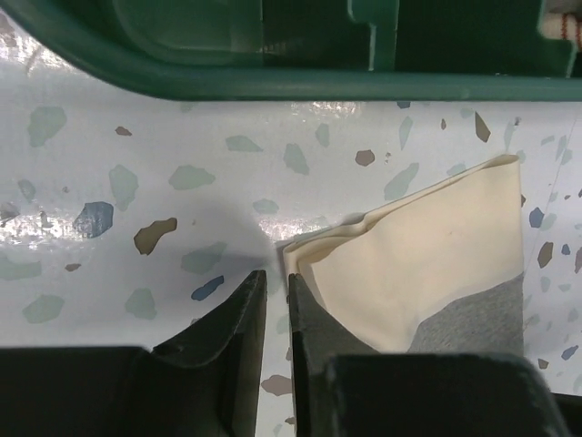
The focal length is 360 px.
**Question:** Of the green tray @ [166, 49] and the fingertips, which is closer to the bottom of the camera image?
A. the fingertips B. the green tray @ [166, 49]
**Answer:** A

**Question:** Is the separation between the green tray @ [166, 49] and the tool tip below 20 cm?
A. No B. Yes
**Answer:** B

